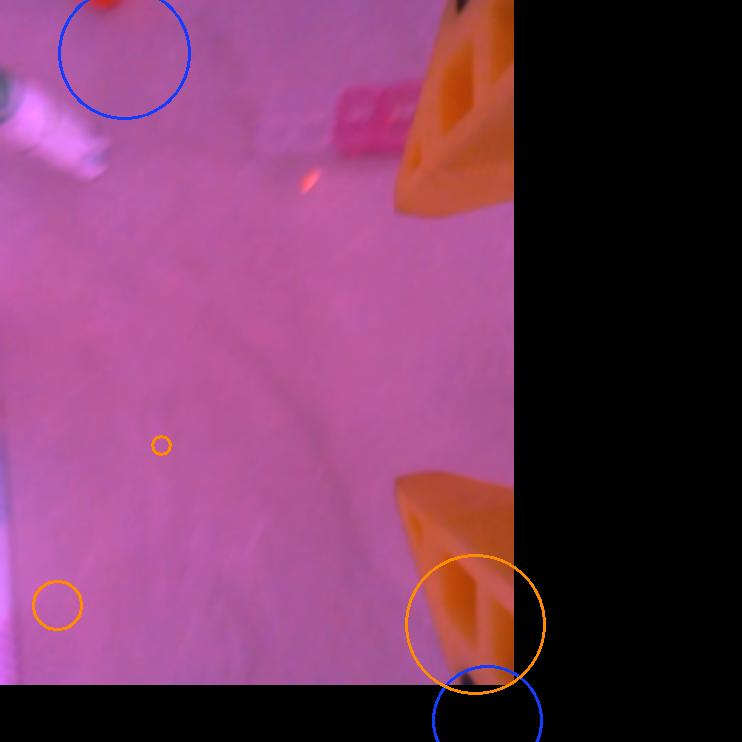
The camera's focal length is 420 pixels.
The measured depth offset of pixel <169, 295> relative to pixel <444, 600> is 287 mm.
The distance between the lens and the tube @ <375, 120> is 287 mm.
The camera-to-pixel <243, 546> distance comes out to 309 mm.
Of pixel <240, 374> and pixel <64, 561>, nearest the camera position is pixel <240, 374>.
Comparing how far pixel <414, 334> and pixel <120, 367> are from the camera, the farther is pixel <120, 367>.
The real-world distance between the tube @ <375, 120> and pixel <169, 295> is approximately 204 mm.
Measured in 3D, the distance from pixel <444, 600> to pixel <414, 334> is 219 mm.
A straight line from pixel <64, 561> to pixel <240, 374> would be 248 mm long.
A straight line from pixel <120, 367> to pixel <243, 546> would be 182 mm long.
